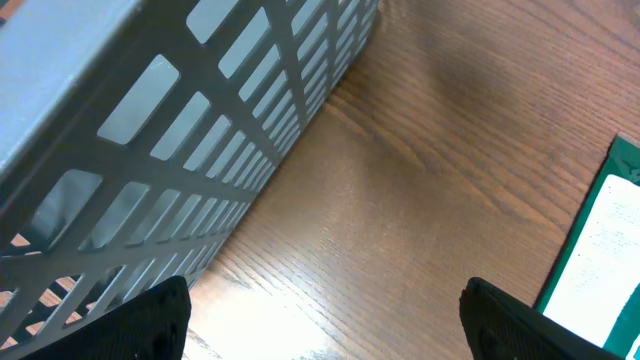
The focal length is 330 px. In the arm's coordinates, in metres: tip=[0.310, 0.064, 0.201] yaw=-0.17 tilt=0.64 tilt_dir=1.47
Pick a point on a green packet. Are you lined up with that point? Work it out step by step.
Green packet: at (600, 261)
Spot straight below the gripper: (332, 259)
Error right in the picture ~ 0.227 m
Error up in the picture ~ 0.001 m
Picture right, in the arm's axes = (cos(yaw), sin(yaw)) = (cos(-0.17), sin(-0.17)) = (0.986, -0.169)
Picture up, in the arm's axes = (-sin(yaw), cos(yaw)) = (0.169, 0.986)
Move = error right * picture right + error up * picture up = 0.227 * (0.986, -0.169) + 0.001 * (0.169, 0.986) = (0.224, -0.037) m
Goal = tip + move = (0.310, 0.064) + (0.224, -0.037) = (0.534, 0.027) m
Length of the move = sqrt(0.224**2 + (-0.037)**2) = 0.227 m
Lined up (within 0.02 m)? 0.227 >= 0.02, so no
